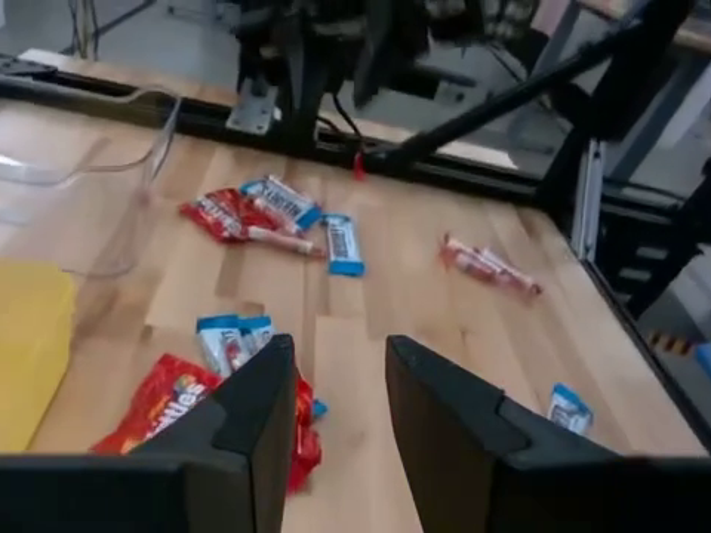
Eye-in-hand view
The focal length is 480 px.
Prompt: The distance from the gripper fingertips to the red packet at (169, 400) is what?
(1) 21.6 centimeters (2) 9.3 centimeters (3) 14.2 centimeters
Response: 1

